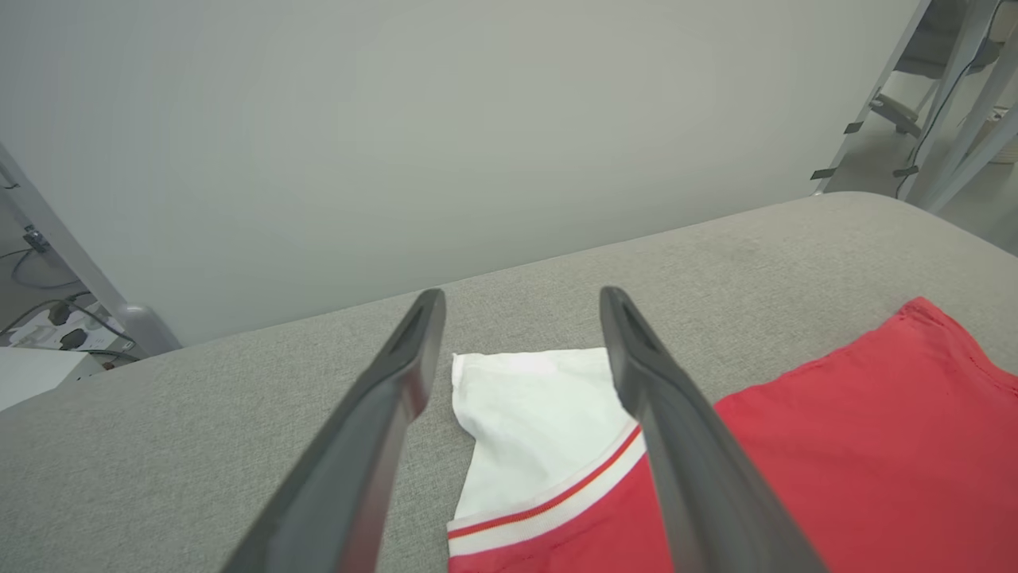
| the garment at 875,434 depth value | 231 millimetres |
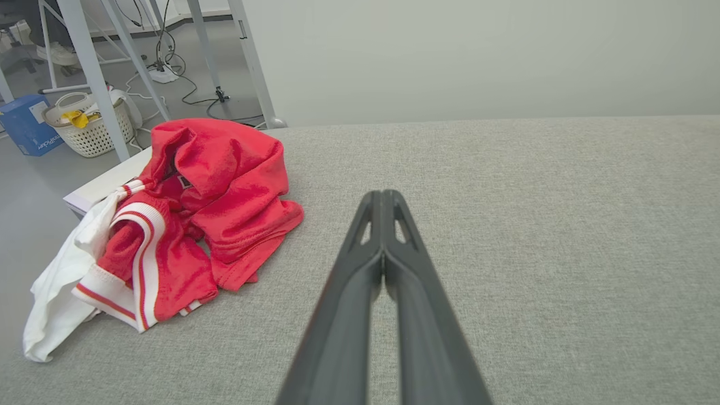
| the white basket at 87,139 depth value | 1028 millimetres |
